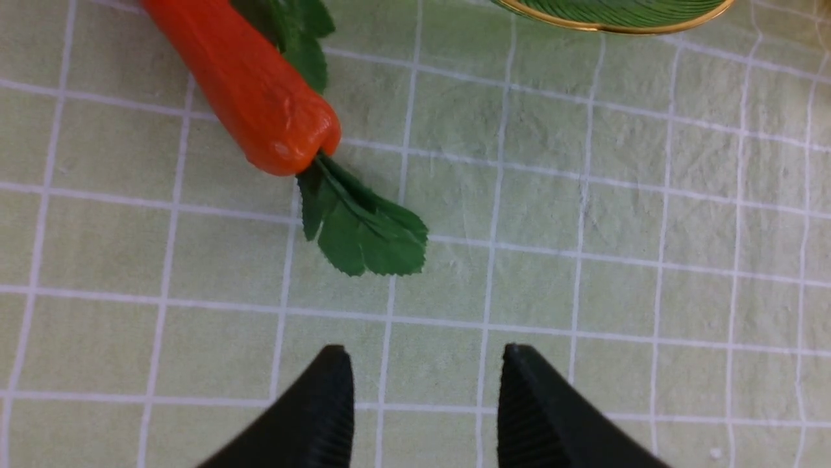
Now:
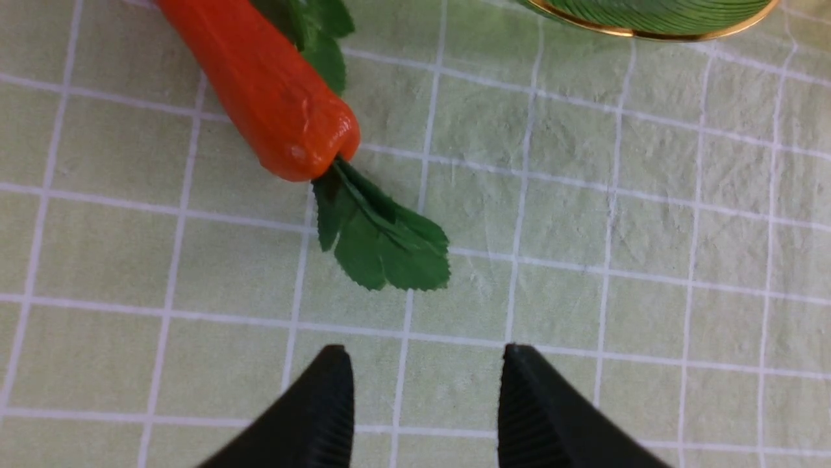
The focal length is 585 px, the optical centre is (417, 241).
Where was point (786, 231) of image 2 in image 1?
[753, 213]
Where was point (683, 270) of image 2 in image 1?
[654, 253]
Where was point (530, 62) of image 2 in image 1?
[504, 57]
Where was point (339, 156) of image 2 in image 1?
[321, 151]
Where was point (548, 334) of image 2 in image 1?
[524, 315]
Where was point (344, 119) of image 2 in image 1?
[324, 117]
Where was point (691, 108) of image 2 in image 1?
[661, 98]
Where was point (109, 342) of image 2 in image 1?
[110, 329]
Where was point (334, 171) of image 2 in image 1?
[316, 165]
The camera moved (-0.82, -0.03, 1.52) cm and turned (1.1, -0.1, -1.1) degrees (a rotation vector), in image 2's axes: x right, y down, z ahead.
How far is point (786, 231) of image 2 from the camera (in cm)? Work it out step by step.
Match in image 1: (753, 213)
Lens distortion: small
Without the rotation = (753, 213) rotated by (-1.1, 0.1, 1.1) degrees = (755, 231)
Disparity in x = 755 - 786 = -31 px
Pixels from centre = 755 - 417 = 338 px
Depth = (focal length × move right - pixels from centre × move ahead) / disparity = (585 × (-0.82) - 338 × 1.52) / (-31) = (-479.7 - 513.76) / (-31) = -993.46 / (-31) = 32.0 cm
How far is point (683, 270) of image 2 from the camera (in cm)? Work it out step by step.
Match in image 1: (654, 253)
Lens distortion: small
Without the rotation = (654, 253) rotated by (-1.1, 0.1, 1.1) degrees = (655, 269)
Disparity in x = 655 - 683 = -28 px
Pixels from centre = 655 - 417 = 238 px
Depth = (focal length × move right - pixels from centre × move ahead) / disparity = (585 × (-0.82) - 238 × 1.52) / (-28) = (-479.7 - 361.76) / (-28) = -841.46 / (-28) = 30.1 cm
